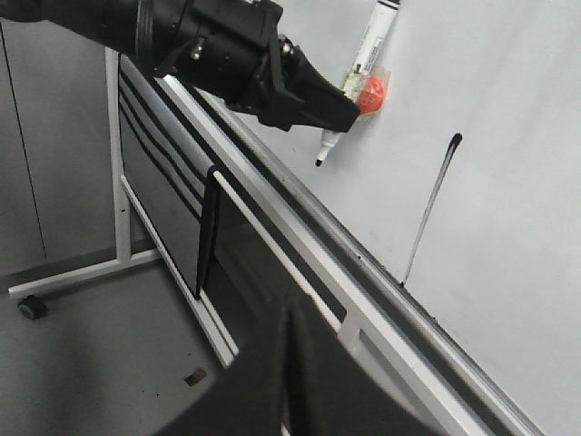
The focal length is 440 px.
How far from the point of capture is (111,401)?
1.006 meters

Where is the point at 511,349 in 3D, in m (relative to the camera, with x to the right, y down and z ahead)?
(0.141, 0.091, 0.290)

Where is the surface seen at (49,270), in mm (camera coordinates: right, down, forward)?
(-624, 157, 1145)

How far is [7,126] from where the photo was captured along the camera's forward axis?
34.25 inches

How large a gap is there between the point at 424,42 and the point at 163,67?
0.166 meters

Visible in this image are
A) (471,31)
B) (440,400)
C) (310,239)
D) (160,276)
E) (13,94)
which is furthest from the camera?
(160,276)

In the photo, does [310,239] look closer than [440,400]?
No

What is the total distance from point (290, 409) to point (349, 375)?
0.078 ft

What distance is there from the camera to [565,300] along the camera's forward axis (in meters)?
0.253

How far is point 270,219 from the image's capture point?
0.530 m

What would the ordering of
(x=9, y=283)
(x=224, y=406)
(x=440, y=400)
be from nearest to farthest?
(x=224, y=406) < (x=440, y=400) < (x=9, y=283)

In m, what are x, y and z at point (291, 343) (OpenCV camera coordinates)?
(0.000, 0.027, 0.090)

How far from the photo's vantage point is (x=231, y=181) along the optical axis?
59.6 cm

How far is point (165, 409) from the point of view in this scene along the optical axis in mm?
1014

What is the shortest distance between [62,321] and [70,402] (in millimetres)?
231

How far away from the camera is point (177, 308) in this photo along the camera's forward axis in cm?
122.8

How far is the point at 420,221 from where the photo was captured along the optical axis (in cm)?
32.8

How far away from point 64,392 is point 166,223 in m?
0.514

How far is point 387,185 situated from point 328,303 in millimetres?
171

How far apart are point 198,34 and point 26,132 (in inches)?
31.53

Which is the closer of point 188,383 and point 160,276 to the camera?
point 188,383

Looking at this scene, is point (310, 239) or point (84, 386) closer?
point (310, 239)

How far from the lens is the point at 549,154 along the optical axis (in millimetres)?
243
